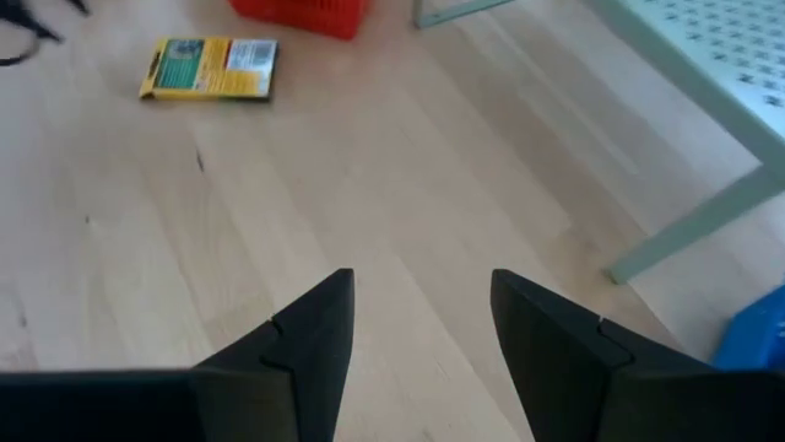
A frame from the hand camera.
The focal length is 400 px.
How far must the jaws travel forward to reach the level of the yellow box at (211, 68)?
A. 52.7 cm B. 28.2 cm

B

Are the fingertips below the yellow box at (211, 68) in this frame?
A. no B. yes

B

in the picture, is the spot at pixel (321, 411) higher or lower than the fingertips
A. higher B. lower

B

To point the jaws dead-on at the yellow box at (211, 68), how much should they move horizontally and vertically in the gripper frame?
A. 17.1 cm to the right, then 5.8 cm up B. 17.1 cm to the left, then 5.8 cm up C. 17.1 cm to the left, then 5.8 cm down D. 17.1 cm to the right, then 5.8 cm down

B

